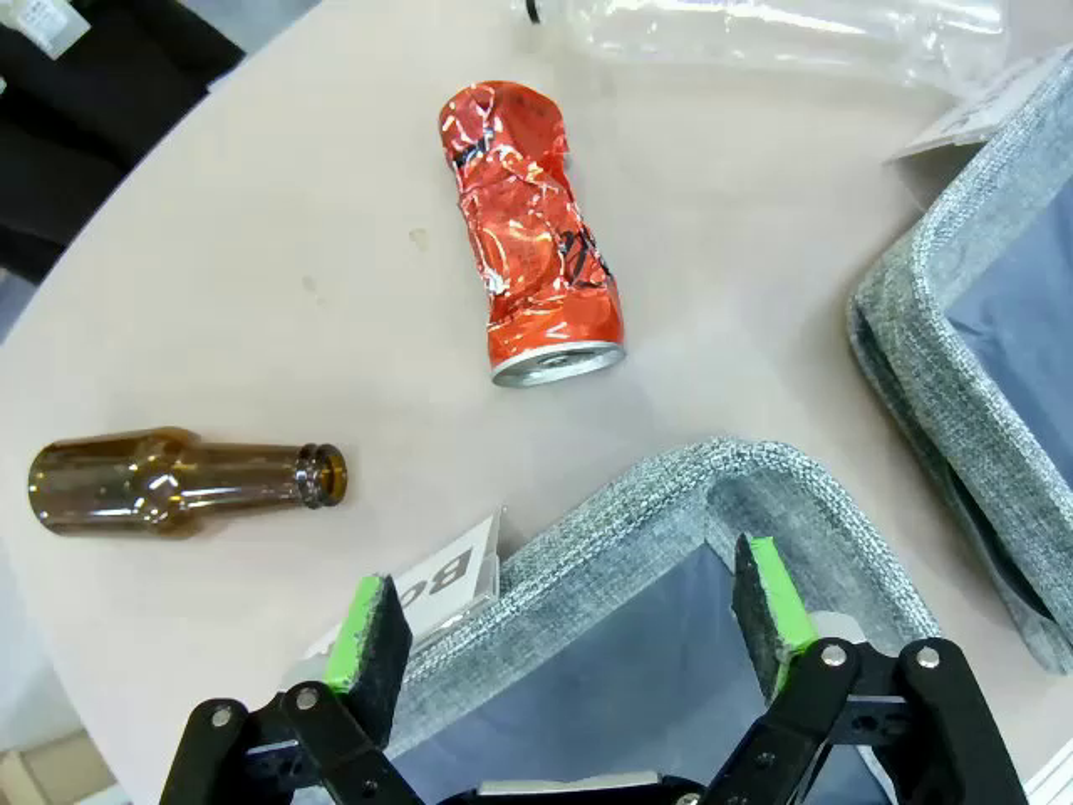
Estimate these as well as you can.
What's the length of the vector from the brown bottle at pixel (155, 482) to the crushed red can at pixel (554, 294)? Round it. Answer in a sentence. Going straight from the brown bottle at pixel (155, 482) to the crushed red can at pixel (554, 294) covers 19 centimeters.
Ignore everything else; how wide is the crushed red can? Round it. Answer in a sentence. From the image, the width of the crushed red can is estimated at 4 centimeters.
Estimate how far from the lens the brown bottle is. Round it. Answer in a sentence. The depth of the brown bottle is 23 centimeters.
Camera distance of the crushed red can? Round it. Answer in a sentence. From the look of it, the crushed red can is 21 centimeters from the camera.
